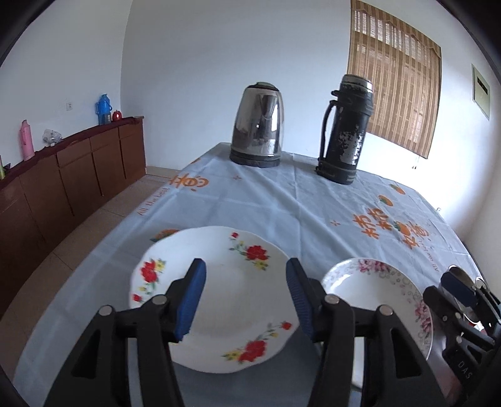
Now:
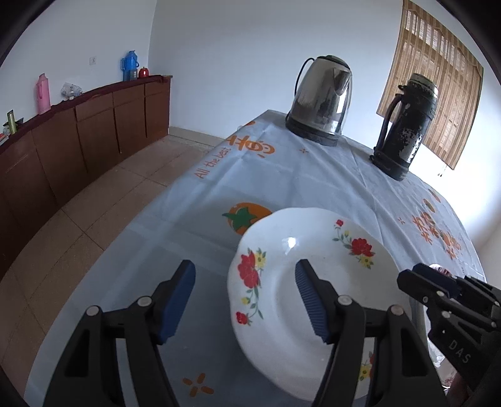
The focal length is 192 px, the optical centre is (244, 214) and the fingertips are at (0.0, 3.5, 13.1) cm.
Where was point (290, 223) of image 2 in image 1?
[187, 240]
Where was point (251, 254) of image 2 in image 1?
[153, 261]
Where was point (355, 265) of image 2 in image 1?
[251, 268]
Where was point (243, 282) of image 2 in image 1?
[143, 278]
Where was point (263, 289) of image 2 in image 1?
[160, 284]
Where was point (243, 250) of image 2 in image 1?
[146, 259]
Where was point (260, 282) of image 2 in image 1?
[158, 279]
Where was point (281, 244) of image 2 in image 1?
[180, 255]
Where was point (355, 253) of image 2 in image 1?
[251, 258]
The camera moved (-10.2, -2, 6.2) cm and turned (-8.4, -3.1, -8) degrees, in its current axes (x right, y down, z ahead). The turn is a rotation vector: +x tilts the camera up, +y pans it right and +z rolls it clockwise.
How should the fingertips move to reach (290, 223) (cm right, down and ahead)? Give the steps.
In image 1: (187, 240)
Lens distortion: small
Corrected for the turn = (187, 240) rotated by (8.4, 3.1, 8) degrees = (197, 204)
Shift in x = 197 - 290 = -93 px
Pixels from centre = 197 - 244 = -47 px
Depth = (focal length * move right - pixels from centre * move ahead) / shift = (192 * (-10.2) - (-47) * 6.2) / (-93) = (-1958.4 - (-291.4)) / (-93) = -1667 / (-93) = 17.9 cm
Right of the camera = (x - centre x) * depth / focal length = (290 - 244) * 17.9 / 192 = 4.3 cm
Down from the camera = (y - centre y) * depth / focal length = (223 - 214) * 17.9 / 192 = 0.8 cm
From the fingertips = (right, down, depth) - fingertips = (4.3, 0.8, 17.9) - (0.0, 3.5, 13.1) = (4.3, -2.7, 4.8) cm
Would the fingertips close on that exact spot? no
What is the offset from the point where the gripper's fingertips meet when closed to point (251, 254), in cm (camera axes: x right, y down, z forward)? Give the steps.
In image 1: (153, 261)
Lens distortion: too large to triangulate
Estimated depth: about 14.2 cm
Right of the camera = (x - centre x) * depth / focal length = (251 - 244) * 14.2 / 192 = 0.5 cm
Down from the camera = (y - centre y) * depth / focal length = (254 - 214) * 14.2 / 192 = 3.0 cm
From the fingertips = (right, down, depth) - fingertips = (0.5, 3.0, 14.2) - (0.0, 3.5, 13.1) = (0.5, -0.5, 1.1) cm
Would the fingertips close on that exact spot? maybe
